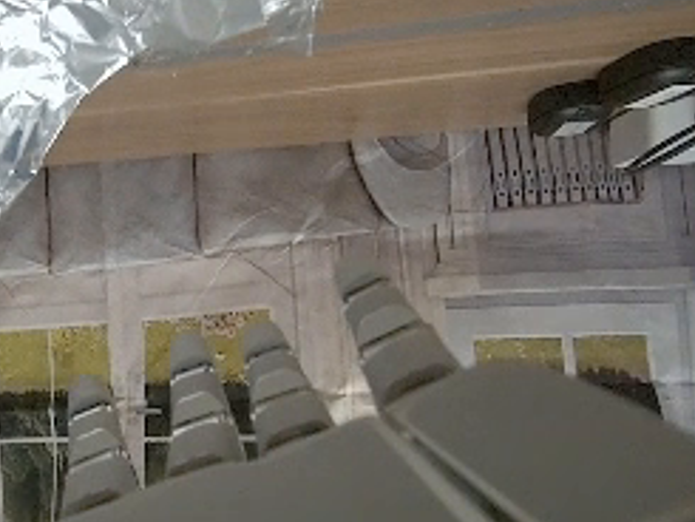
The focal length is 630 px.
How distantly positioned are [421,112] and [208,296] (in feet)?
0.875

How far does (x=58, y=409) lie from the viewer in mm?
683

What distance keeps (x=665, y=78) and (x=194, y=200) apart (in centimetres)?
40.8

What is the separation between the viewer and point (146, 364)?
0.693 meters

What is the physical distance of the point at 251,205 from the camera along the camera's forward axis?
2.360 feet

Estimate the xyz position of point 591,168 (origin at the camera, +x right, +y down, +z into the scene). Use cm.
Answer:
(22.2, -8.1, 77.3)

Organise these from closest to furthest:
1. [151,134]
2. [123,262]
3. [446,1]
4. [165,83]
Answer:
[446,1]
[165,83]
[151,134]
[123,262]

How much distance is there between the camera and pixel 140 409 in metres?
0.685

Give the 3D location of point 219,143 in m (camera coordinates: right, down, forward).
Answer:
(-0.136, -0.118, 0.688)

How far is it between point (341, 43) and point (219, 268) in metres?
0.294

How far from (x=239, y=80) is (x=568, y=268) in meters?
0.392

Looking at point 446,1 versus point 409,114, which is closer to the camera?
point 446,1

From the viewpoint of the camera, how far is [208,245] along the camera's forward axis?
70.9 centimetres

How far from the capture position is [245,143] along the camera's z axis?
27.59 inches

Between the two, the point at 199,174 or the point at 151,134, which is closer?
the point at 151,134

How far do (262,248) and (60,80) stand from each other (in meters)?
0.463

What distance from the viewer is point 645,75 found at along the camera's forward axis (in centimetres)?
58.0

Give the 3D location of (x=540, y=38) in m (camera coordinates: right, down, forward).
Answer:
(0.121, -0.142, 0.534)

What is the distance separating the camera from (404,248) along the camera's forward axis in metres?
0.725

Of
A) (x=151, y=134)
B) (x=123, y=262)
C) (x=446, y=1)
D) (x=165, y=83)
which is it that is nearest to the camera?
(x=446, y=1)

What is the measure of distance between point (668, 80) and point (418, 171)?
0.742 feet

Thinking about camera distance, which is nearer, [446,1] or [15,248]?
[446,1]

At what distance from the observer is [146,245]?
0.706 meters
